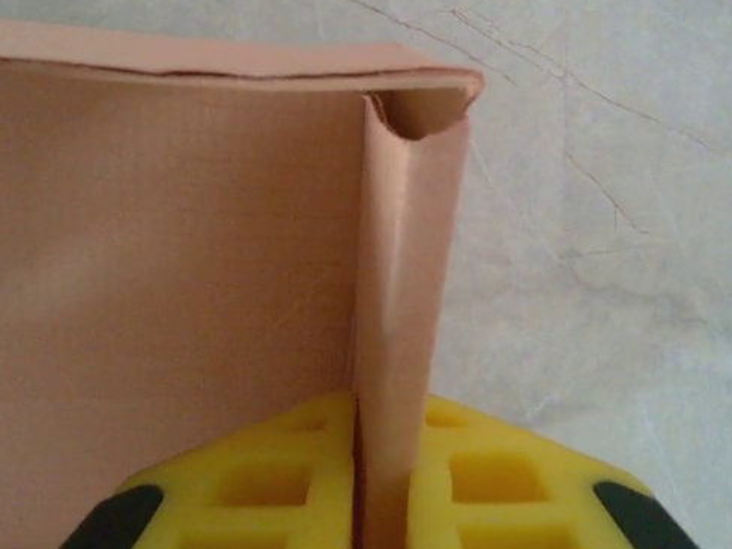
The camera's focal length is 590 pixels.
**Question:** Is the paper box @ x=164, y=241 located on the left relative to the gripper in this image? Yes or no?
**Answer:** yes

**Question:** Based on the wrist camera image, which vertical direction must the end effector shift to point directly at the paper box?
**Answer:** up

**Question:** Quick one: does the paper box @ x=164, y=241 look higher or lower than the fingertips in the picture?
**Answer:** higher

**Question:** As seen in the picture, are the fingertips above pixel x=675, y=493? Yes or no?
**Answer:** yes

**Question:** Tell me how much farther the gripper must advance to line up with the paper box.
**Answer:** ~21 mm

